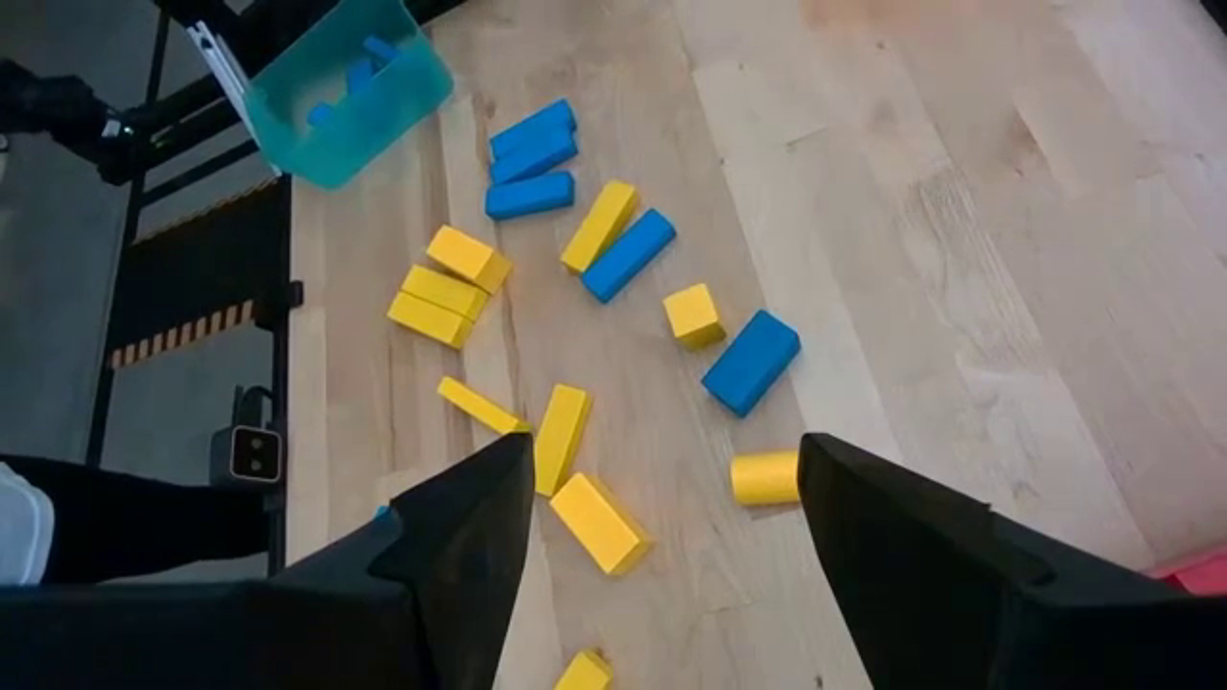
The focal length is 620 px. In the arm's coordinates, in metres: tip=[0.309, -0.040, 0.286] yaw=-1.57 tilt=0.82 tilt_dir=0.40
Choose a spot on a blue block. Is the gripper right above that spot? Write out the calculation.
Blue block: pixel (763, 347)
Spot straight below the gripper: (826, 550)
Offset right in the image: about -0.020 m
Offset up in the image: about 0.117 m
Image right, in the arm's axes = (cos(yaw), sin(yaw)) = (cos(-1.57), sin(-1.57)) = (0.001, -1.000)
Image up, in the arm's axes = (-sin(yaw), cos(yaw)) = (1.000, 0.001)
Move = offset right * image right + offset up * image up = -0.020 * (0.001, -1.000) + 0.117 * (1.000, 0.001) = (0.117, 0.020) m
Target = tip + move = (0.309, -0.040) + (0.117, 0.020) = (0.426, -0.020) m
Distance to move = sqrt(0.117^2 + 0.020^2) = 0.119 m
Lined up (within 0.02 m)? 0.119 >= 0.02, so no
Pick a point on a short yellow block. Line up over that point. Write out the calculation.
Short yellow block: pixel (463, 252)
Spot straight below the gripper: (826, 550)
Offset right in the image: about -0.245 m
Offset up in the image: about 0.227 m
Image right, in the arm's axes = (cos(yaw), sin(yaw)) = (cos(-1.57), sin(-1.57)) = (0.001, -1.000)
Image up, in the arm's axes = (-sin(yaw), cos(yaw)) = (1.000, 0.001)
Move = offset right * image right + offset up * image up = -0.245 * (0.001, -1.000) + 0.227 * (1.000, 0.001) = (0.227, 0.245) m
Target = tip + move = (0.309, -0.040) + (0.227, 0.245) = (0.536, 0.205) m
Distance to move = sqrt(0.227^2 + 0.245^2) = 0.334 m
Lined up before moving (within 0.02 m)? 0.334 >= 0.02, so no
